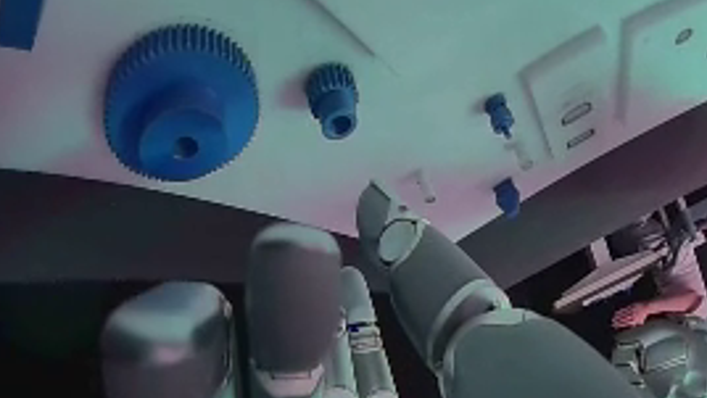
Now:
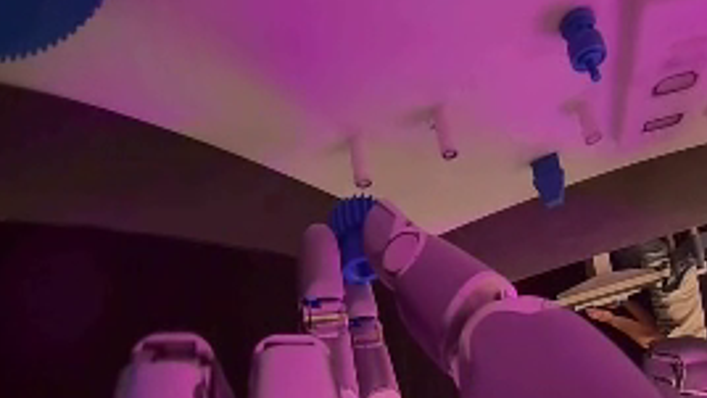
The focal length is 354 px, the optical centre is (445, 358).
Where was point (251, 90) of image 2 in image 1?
[304, 185]
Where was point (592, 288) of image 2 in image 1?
[596, 280]
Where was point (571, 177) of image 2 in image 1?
[524, 194]
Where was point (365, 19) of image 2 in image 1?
[368, 138]
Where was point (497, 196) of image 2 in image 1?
[473, 218]
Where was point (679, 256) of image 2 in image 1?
[673, 234]
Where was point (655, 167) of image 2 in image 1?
[598, 166]
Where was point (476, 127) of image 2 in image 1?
[446, 177]
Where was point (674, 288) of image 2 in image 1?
[672, 265]
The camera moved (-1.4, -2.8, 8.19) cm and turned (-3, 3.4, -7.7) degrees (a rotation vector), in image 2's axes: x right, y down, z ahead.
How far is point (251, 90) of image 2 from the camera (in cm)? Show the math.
Same point in image 1: (304, 185)
Lens distortion: too large to triangulate
Estimated depth ~ 10.0 cm
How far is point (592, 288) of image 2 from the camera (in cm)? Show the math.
Same point in image 1: (596, 280)
Lens distortion: too large to triangulate
Estimated depth ~ 150.3 cm
